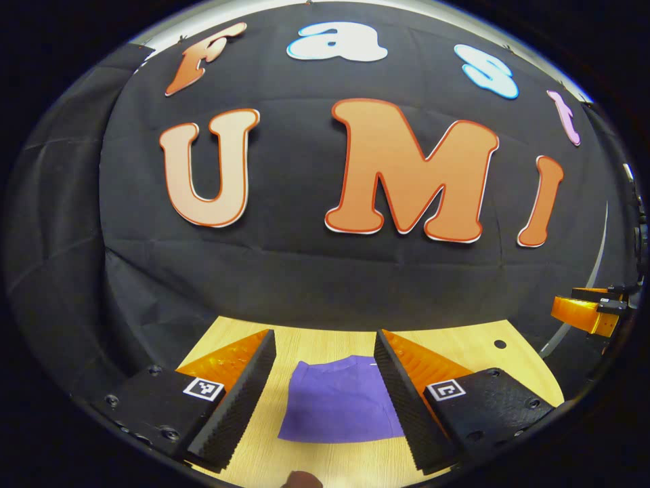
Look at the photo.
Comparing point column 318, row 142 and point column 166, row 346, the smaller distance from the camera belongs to point column 318, row 142.
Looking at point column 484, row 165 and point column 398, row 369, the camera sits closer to point column 398, row 369.
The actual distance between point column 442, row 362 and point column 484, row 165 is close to fifty centimetres.
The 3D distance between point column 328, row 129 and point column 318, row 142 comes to four centimetres.
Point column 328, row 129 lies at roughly forty centimetres from the camera.
